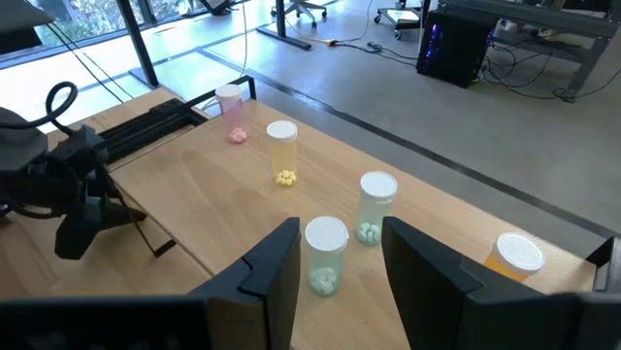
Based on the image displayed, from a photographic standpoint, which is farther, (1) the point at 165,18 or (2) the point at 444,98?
(1) the point at 165,18

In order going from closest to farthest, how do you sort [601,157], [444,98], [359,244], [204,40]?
[359,244] → [601,157] → [444,98] → [204,40]

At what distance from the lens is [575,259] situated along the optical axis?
254mm

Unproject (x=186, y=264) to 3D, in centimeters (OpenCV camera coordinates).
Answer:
(-16.8, 11.6, 40.6)

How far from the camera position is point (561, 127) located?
2.084 meters

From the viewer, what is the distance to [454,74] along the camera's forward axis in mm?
2475

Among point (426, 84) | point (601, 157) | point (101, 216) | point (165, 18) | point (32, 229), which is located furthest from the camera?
point (165, 18)

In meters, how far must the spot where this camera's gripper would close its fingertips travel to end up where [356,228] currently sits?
0.159

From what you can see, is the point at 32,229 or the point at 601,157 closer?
the point at 32,229

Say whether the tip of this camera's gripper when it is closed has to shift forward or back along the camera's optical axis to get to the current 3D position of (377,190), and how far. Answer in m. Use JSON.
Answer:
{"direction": "forward", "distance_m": 0.111}

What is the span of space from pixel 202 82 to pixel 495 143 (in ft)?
7.059

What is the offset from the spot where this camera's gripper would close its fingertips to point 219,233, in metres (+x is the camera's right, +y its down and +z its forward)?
(-0.092, 0.031, 0.157)

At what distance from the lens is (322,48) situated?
2969 millimetres

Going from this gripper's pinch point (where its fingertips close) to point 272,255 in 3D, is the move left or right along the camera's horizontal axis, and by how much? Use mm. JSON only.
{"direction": "left", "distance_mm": 21}

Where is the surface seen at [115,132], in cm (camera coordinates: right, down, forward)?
(-37.7, -8.0, 58.7)

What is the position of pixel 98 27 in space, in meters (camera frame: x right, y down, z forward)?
(-2.057, -1.390, 2.932)

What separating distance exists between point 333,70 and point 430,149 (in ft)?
3.835

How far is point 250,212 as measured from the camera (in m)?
0.283

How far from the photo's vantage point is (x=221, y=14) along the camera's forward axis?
3624mm

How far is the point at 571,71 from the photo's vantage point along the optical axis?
2676 mm

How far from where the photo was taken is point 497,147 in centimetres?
192.7

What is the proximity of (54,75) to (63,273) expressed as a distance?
116.44 inches

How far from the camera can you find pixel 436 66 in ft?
8.294

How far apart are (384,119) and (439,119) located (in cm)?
37.3

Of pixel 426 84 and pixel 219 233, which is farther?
pixel 426 84

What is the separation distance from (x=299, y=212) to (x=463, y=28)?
2508 mm

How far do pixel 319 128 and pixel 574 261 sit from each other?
6.013 feet
